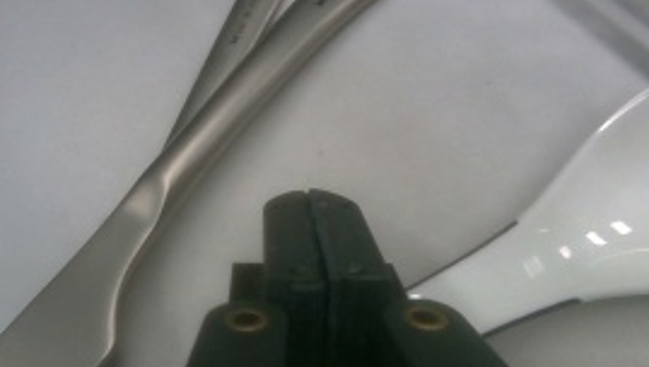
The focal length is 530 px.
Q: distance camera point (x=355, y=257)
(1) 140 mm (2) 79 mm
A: (2) 79 mm
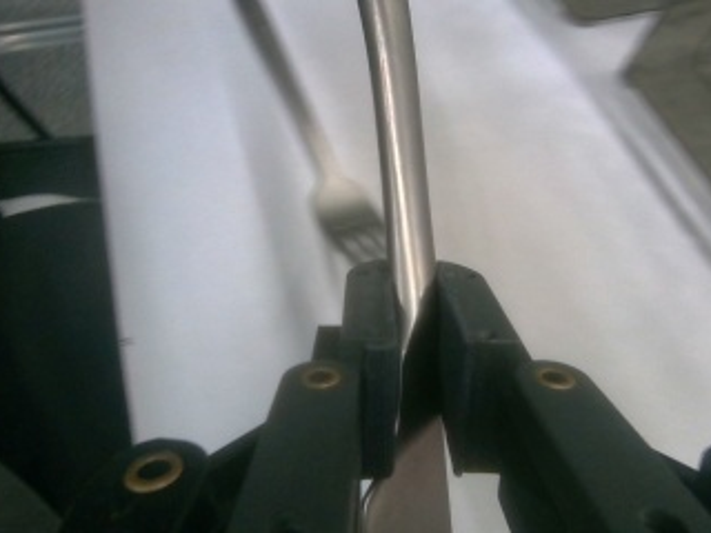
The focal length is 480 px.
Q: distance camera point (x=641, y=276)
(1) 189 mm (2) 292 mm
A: (1) 189 mm
